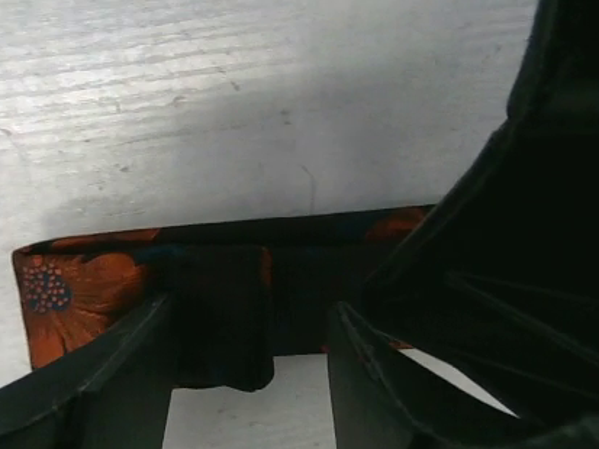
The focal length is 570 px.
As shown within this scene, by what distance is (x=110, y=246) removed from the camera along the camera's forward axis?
16.0 cm

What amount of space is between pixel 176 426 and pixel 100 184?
8.1cm

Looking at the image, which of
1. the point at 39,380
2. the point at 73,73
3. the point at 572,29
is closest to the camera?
the point at 572,29

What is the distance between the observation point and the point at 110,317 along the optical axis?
0.460 feet

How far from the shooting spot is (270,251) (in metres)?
0.165

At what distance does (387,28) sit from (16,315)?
0.457ft

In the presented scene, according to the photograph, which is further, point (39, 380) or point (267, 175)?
point (267, 175)

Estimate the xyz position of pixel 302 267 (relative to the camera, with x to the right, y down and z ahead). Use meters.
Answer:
(0.001, 0.013, 0.167)

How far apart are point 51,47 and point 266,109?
0.203 ft

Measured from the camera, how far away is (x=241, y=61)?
164 millimetres

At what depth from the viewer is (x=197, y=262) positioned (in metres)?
0.144

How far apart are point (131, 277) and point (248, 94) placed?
63mm

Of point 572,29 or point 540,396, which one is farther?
point 540,396

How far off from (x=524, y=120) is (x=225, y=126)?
105mm

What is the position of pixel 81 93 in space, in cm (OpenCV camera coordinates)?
(-6.1, -3.7, 15.9)

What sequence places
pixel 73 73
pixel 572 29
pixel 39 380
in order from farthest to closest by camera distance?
1. pixel 73 73
2. pixel 39 380
3. pixel 572 29

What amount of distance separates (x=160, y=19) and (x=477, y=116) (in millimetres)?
98

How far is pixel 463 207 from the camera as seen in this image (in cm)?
9.9

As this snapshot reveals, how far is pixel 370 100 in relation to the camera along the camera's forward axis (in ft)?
0.562

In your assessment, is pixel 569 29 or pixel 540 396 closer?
pixel 569 29

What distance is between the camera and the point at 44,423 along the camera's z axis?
0.067 meters

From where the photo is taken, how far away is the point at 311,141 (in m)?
0.171

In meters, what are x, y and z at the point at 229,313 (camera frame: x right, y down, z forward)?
(-0.018, 0.023, 0.145)
